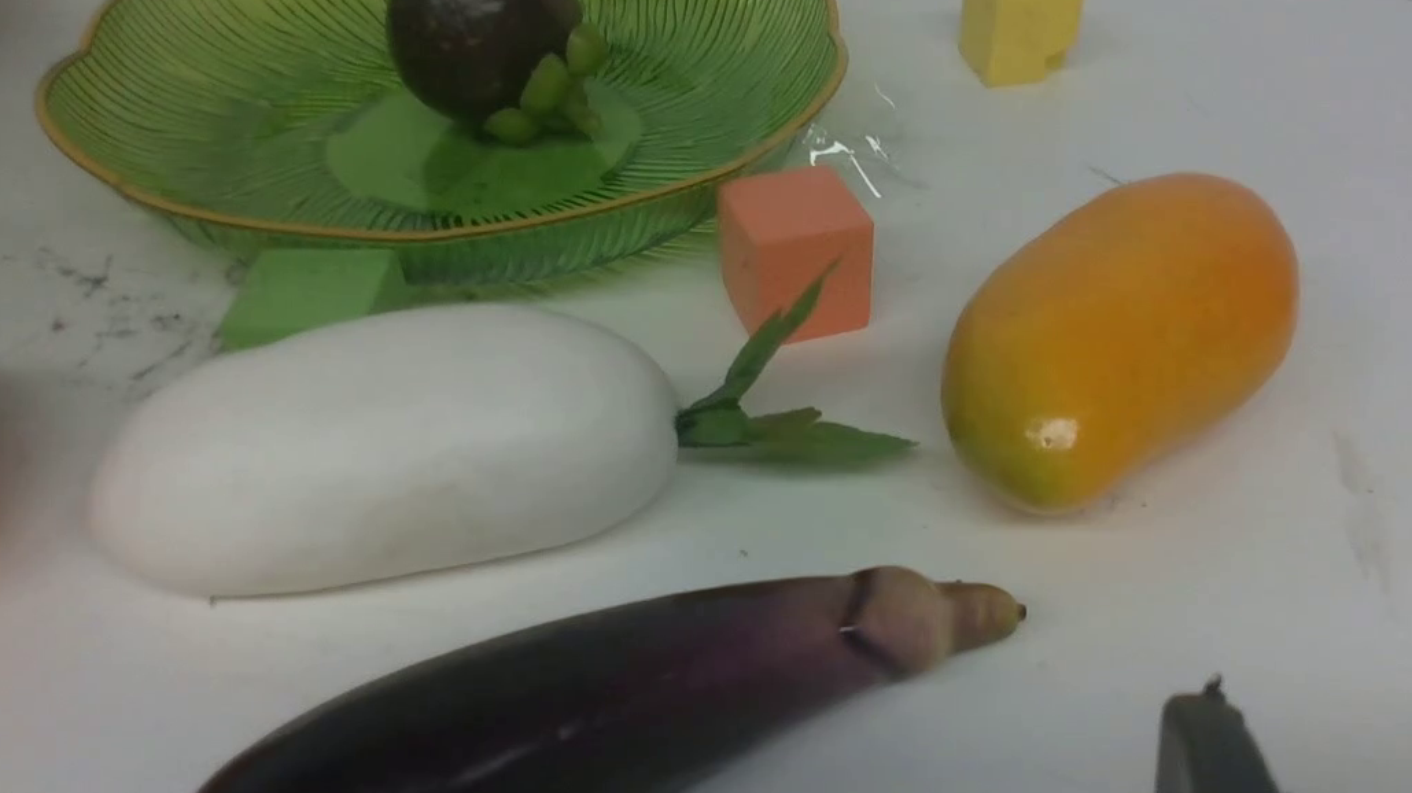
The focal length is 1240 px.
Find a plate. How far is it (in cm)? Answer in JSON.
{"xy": [229, 107], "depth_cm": 42.7}
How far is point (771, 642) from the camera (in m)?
0.235
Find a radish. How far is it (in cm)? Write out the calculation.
Location: (424, 439)
Opposite edges: (470, 304), (512, 555)
Size in pixels = √((512 − 470)² + (555 − 304)²) = 254 px
Real size ≈ 5.8 cm
Distance = focal length × real size ÷ size in pixels = 1240 × 5.8 ÷ 254 = 28.3 cm
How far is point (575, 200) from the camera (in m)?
0.405
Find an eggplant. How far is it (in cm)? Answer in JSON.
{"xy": [437, 786], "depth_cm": 19.7}
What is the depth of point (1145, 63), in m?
0.487
